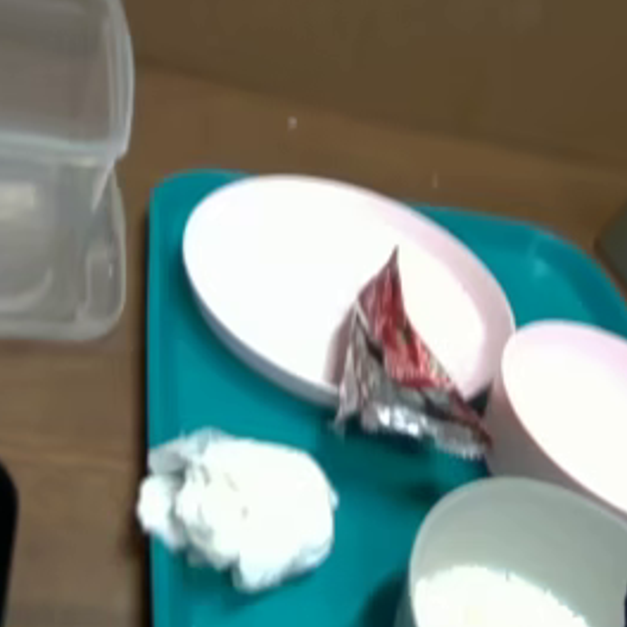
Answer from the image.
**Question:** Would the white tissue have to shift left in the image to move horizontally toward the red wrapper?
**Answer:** no

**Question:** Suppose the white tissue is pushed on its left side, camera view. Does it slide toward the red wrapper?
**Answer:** yes

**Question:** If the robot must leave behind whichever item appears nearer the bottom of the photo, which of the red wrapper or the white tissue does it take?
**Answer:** the red wrapper

